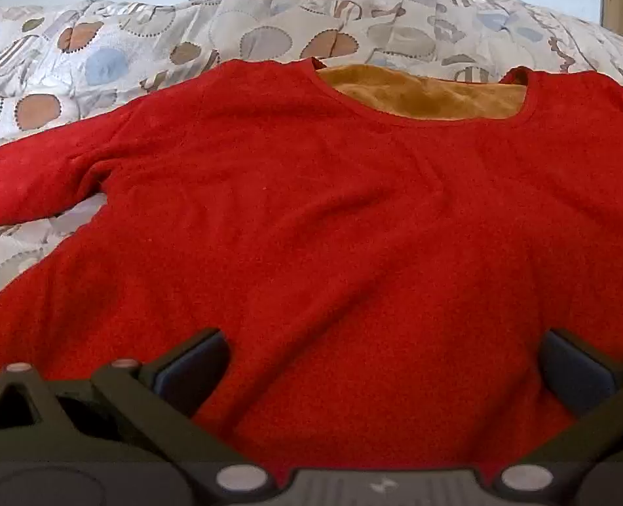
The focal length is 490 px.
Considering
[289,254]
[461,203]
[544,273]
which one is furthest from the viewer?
[461,203]

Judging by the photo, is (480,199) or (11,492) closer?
(11,492)

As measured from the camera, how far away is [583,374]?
102 millimetres

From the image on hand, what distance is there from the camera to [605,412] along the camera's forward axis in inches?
2.77

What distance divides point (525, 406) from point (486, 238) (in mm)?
76

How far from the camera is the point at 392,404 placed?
122 millimetres

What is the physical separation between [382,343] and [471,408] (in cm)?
3.4

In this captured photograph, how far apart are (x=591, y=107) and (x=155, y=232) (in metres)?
0.319

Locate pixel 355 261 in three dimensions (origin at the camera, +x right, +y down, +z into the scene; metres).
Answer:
(0.016, 0.003, 0.176)

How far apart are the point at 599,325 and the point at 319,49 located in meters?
0.398

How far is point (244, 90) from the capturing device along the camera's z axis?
33.0 centimetres

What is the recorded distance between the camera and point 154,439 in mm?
73

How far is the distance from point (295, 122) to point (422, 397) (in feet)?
0.712

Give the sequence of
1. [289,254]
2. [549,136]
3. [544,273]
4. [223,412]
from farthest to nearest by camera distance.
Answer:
1. [549,136]
2. [289,254]
3. [544,273]
4. [223,412]

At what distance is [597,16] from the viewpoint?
1.189m

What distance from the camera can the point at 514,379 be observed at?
0.398 feet

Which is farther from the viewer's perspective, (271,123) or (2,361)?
(271,123)

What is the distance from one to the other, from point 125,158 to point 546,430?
0.282 meters

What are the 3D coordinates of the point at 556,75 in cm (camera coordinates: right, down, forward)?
(20.7, -15.2, 36.0)

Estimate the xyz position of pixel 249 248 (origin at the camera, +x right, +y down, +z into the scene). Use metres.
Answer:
(-0.024, -0.002, 0.189)

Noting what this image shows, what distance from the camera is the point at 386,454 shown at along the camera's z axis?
0.356 feet

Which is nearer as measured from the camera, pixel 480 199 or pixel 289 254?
pixel 289 254

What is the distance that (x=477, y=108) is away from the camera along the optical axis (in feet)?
1.080
